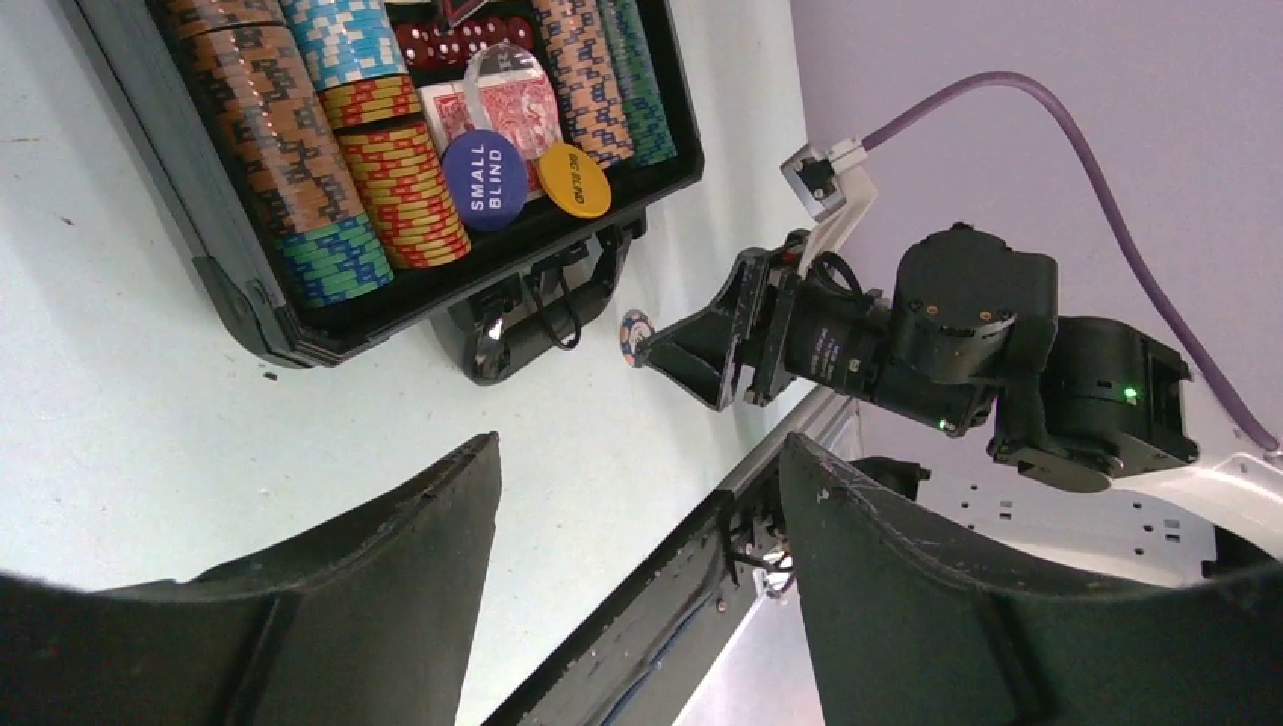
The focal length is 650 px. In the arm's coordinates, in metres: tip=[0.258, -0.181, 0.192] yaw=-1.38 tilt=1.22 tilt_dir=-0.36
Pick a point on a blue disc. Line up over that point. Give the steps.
Blue disc: at (487, 182)
Going straight down, the gripper lands at: (257, 428)
Error right in the image ~ 0.086 m
Error up in the image ~ 0.116 m
Image right, in the arm's axes = (cos(yaw), sin(yaw)) = (cos(-1.38), sin(-1.38)) = (0.190, -0.982)
Image up, in the arm's axes = (-sin(yaw), cos(yaw)) = (0.982, 0.190)
Move = error right * image right + error up * image up = 0.086 * (0.190, -0.982) + 0.116 * (0.982, 0.190) = (0.130, -0.062) m
Target = tip + move = (0.258, -0.181) + (0.130, -0.062) = (0.388, -0.243) m
Distance to move = sqrt(0.130**2 + (-0.062)**2) = 0.144 m
Already lined up (within 0.02 m)? 0.144 >= 0.02, so no
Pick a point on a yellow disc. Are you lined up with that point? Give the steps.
Yellow disc: at (572, 177)
Going straight down, the gripper lands at: (257, 428)
Error right in the image ~ 0.144 m
Error up in the image ~ 0.134 m
Image right, in the arm's axes = (cos(yaw), sin(yaw)) = (cos(-1.38), sin(-1.38)) = (0.190, -0.982)
Image up, in the arm's axes = (-sin(yaw), cos(yaw)) = (0.982, 0.190)
Move = error right * image right + error up * image up = 0.144 * (0.190, -0.982) + 0.134 * (0.982, 0.190) = (0.159, -0.116) m
Target = tip + move = (0.258, -0.181) + (0.159, -0.116) = (0.417, -0.297) m
Distance to move = sqrt(0.159**2 + (-0.116)**2) = 0.197 m
Lined up (within 0.02 m)? 0.197 >= 0.02, so no
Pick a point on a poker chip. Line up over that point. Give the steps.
Poker chip: at (634, 328)
Going straight down, the gripper lands at: (257, 428)
Error right in the image ~ 0.256 m
Error up in the image ~ 0.062 m
Image right, in the arm's axes = (cos(yaw), sin(yaw)) = (cos(-1.38), sin(-1.38)) = (0.190, -0.982)
Image up, in the arm's axes = (-sin(yaw), cos(yaw)) = (0.982, 0.190)
Move = error right * image right + error up * image up = 0.256 * (0.190, -0.982) + 0.062 * (0.982, 0.190) = (0.110, -0.240) m
Target = tip + move = (0.258, -0.181) + (0.110, -0.240) = (0.368, -0.421) m
Distance to move = sqrt(0.110**2 + (-0.240)**2) = 0.264 m
Already lined up (within 0.02 m)? 0.264 >= 0.02, so no
